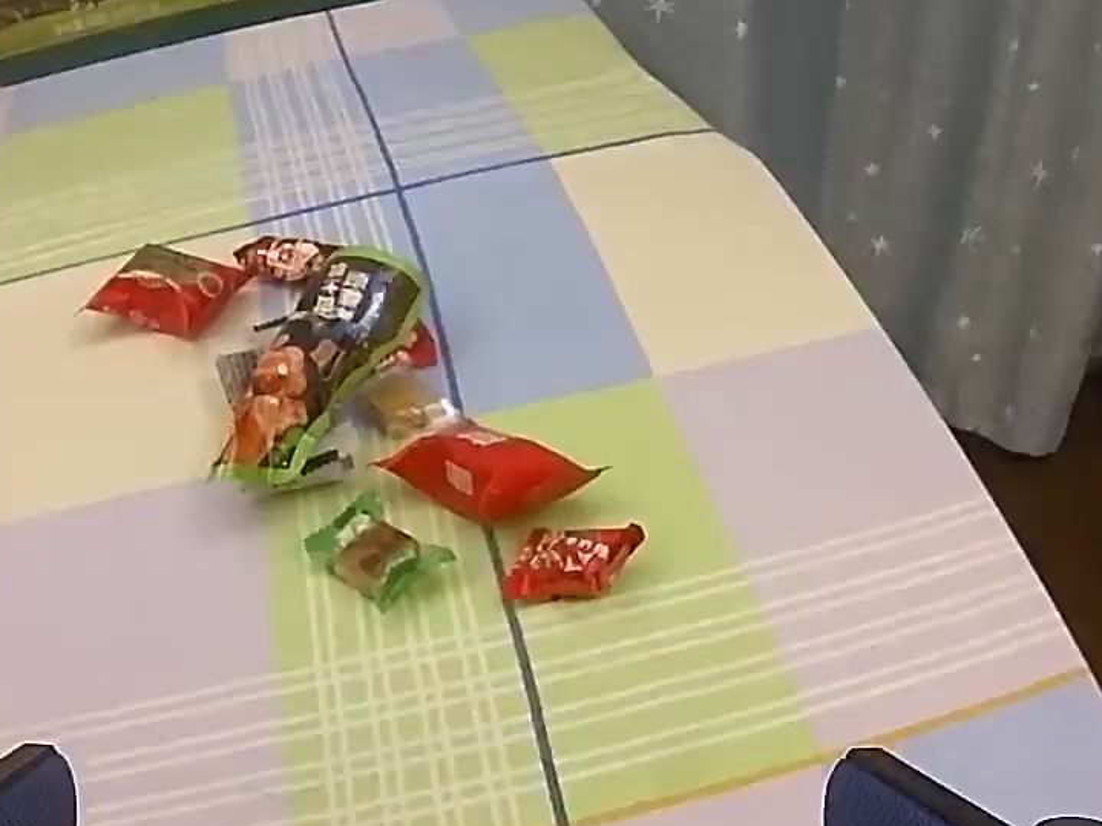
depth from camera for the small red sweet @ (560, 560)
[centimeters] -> 35.5 cm.
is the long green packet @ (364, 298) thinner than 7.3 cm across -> Yep.
